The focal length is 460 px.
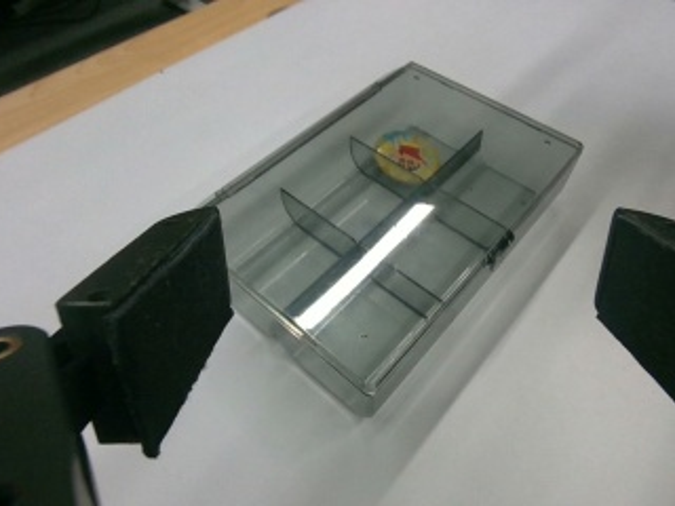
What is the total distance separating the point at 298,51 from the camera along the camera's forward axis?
0.394 meters

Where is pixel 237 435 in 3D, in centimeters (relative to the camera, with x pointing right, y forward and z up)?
(-4.5, 21.3, -8.3)

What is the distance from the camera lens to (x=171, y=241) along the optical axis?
0.275ft

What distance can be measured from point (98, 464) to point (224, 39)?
1.246 ft

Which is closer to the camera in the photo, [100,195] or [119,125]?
[100,195]

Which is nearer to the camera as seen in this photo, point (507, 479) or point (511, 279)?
point (507, 479)

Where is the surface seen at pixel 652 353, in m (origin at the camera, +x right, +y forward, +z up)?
(0.060, 0.081, -0.019)

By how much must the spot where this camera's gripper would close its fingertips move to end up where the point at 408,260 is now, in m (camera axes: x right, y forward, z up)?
(0.020, 0.149, -0.002)

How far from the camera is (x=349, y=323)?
241mm

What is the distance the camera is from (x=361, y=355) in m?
0.229

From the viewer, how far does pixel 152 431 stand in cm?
7.6

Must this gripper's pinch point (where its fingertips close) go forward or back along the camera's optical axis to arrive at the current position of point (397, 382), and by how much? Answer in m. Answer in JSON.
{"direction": "forward", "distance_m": 0.090}

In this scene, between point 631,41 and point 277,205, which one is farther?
point 631,41

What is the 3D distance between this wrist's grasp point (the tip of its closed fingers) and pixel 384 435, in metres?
0.127

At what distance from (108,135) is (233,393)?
8.72 inches

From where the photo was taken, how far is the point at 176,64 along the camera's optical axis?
389 millimetres

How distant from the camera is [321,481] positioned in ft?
0.652

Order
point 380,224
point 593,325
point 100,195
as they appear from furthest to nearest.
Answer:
point 100,195, point 380,224, point 593,325

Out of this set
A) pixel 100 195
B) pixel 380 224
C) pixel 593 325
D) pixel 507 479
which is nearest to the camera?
pixel 507 479

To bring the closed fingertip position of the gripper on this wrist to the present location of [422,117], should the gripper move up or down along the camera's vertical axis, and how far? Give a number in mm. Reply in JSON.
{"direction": "up", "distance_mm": 97}

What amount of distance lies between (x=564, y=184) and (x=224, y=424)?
0.742 feet

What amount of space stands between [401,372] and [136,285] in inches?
5.50

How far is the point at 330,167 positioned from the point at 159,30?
0.288 meters

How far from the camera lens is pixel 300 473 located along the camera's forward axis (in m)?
0.201

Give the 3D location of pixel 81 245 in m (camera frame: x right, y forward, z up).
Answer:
(-0.151, 0.285, 0.004)

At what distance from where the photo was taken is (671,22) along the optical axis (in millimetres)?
390

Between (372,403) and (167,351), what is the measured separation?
12.1 centimetres
